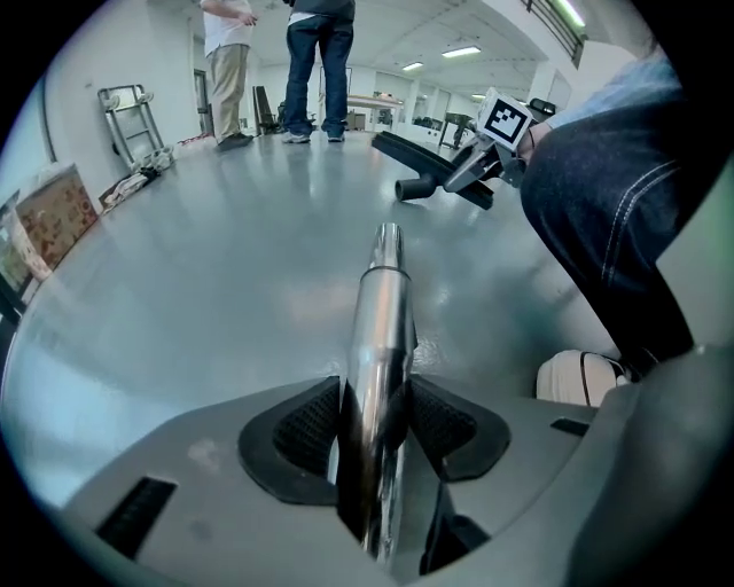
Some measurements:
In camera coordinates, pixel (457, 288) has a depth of 7.0 in.
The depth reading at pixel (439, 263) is 7.9 in.
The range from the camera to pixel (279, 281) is 6.4 in.
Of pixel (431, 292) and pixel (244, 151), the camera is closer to pixel (431, 292).
